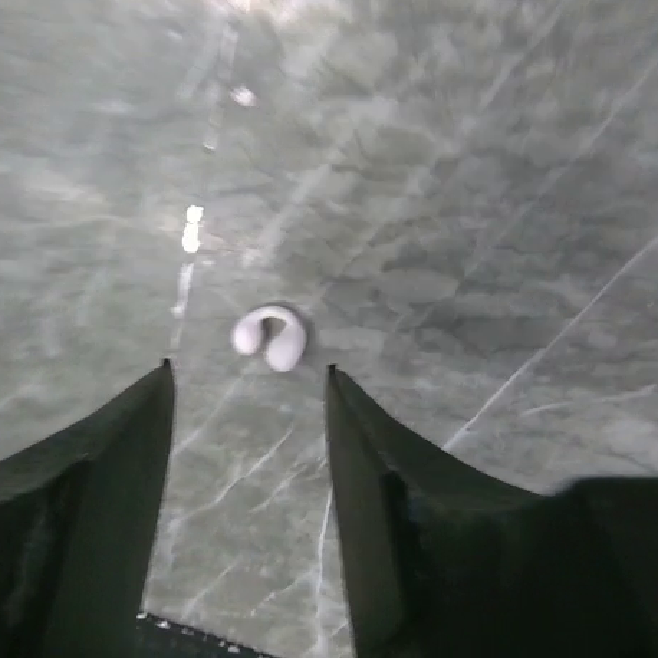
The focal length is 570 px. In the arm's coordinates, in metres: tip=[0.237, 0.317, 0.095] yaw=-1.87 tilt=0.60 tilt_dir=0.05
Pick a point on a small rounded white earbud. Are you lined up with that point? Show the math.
Small rounded white earbud: at (283, 352)
Where the gripper would land if lowered straight down: (299, 300)
Gap right in the image ≈ -0.006 m
Gap up in the image ≈ -0.022 m
Image right, in the arm's axes = (cos(yaw), sin(yaw)) = (cos(-1.87), sin(-1.87)) = (-0.295, -0.956)
Image up, in the arm's axes = (-sin(yaw), cos(yaw)) = (0.956, -0.295)
Move = gap right × image right + gap up × image up = -0.006 × (-0.295, -0.956) + (-0.022) × (0.956, -0.295) = (-0.019, 0.012) m
Goal = tip + move = (0.237, 0.317) + (-0.019, 0.012) = (0.218, 0.329) m
Distance to move = √((-0.019)² + 0.012²) = 0.022 m
Lined up (within 0.02 m)? 0.022 ≥ 0.02, so no
